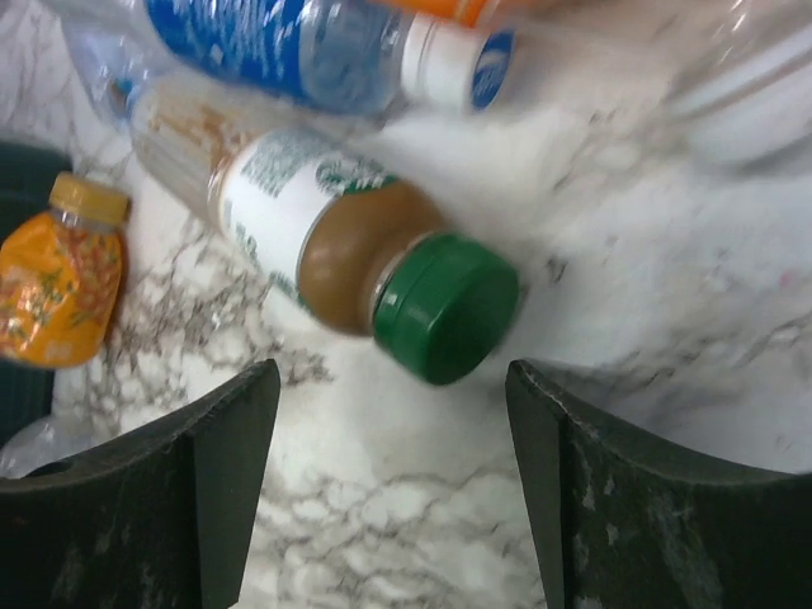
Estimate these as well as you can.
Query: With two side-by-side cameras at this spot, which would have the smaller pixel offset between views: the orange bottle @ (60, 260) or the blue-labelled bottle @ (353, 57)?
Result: the orange bottle
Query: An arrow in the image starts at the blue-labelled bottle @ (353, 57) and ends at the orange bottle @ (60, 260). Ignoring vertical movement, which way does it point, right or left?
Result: left
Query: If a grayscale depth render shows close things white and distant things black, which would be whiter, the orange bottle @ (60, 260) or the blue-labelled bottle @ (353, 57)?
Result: the blue-labelled bottle
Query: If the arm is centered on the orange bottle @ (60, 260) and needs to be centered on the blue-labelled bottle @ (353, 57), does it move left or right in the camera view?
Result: right
